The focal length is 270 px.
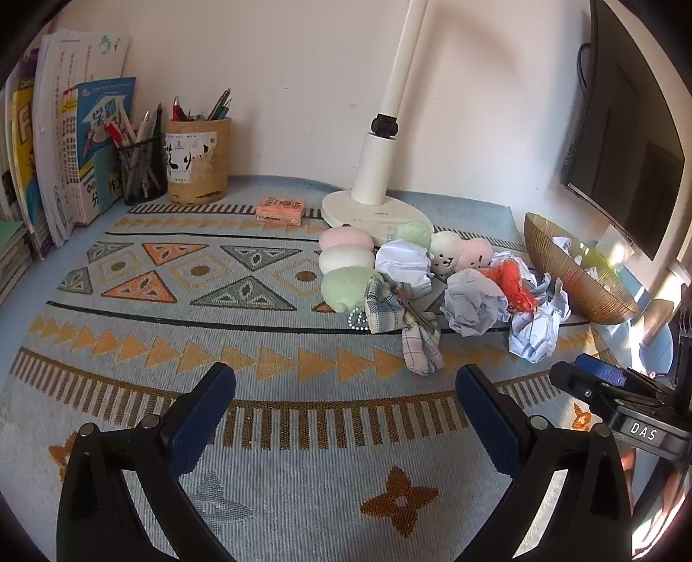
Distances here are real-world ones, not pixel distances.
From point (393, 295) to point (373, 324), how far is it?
3.4 centimetres

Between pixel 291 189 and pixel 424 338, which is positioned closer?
pixel 424 338

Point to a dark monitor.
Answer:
(623, 143)

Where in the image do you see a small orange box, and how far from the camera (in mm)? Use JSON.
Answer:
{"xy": [280, 210], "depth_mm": 300}

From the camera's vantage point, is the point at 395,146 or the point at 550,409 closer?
the point at 550,409

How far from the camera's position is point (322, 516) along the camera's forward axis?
9.7 centimetres

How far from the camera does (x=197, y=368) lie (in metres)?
0.149

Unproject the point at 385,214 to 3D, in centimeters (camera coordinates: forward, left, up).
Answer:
(35.1, -5.8, 10.2)

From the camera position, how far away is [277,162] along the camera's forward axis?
0.385 metres

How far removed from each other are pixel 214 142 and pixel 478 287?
1.126 feet

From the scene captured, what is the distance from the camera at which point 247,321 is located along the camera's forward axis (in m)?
0.189

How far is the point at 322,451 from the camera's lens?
0.126 m

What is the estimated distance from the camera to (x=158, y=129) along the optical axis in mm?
284

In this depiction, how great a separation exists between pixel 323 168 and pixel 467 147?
0.261m

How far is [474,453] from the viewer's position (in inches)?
5.25

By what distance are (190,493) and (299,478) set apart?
60 millimetres

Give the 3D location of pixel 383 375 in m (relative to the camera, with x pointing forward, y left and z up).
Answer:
(0.175, -0.028, -0.059)

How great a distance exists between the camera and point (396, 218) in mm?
347

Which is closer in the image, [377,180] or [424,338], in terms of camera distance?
[424,338]
